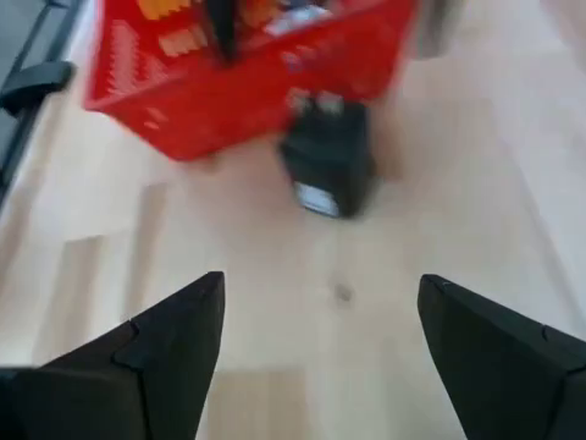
Say the depth of the point at (x=542, y=50). Reply in plain English.
Roughly 192 mm from the viewpoint.
At what distance from the camera does the point at (x=20, y=100) appear? Reply in plain English.
It's roughly 291 mm from the lens.
How much distance separates the camera from the point at (x=325, y=263)? Reply in plain English.
About 164 mm.
Which is farther out, the point at (x=321, y=143) or the point at (x=530, y=375)? Reply in plain English.
That's the point at (x=321, y=143).
Estimate depth: the point at (x=285, y=385). Reply in plain English.
Maybe 143 mm.
please estimate depth for the point at (x=84, y=32)
Reply in plain English.
That's 326 mm.
